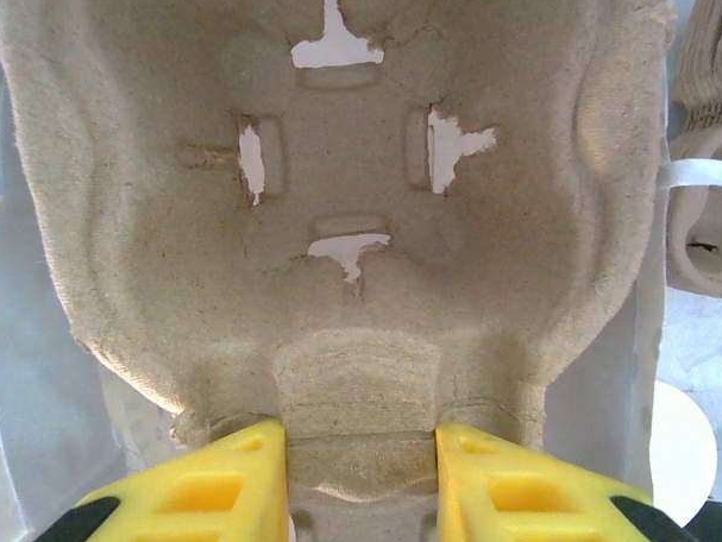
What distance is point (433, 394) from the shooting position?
0.265 feet

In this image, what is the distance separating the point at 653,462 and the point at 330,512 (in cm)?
23.9

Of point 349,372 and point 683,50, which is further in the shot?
point 683,50

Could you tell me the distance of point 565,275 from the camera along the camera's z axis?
0.08 meters

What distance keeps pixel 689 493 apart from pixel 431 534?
0.700 feet

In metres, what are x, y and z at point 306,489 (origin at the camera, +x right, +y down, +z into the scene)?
(-0.010, 0.039, 0.083)

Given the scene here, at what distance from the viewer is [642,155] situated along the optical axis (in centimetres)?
7.5

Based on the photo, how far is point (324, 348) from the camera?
77mm

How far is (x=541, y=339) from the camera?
0.263 feet

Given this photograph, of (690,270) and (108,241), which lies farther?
(690,270)

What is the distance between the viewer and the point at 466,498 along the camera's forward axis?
62 mm

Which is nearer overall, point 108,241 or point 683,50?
point 108,241

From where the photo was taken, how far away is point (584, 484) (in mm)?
65

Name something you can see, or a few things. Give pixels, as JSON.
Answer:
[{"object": "pulp carrier", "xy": [344, 222]}]

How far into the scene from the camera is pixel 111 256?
75mm

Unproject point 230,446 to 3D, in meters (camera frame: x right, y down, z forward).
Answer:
(-0.022, 0.029, 0.077)

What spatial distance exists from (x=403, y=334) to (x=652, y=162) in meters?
0.05

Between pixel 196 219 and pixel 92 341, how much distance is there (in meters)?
0.03
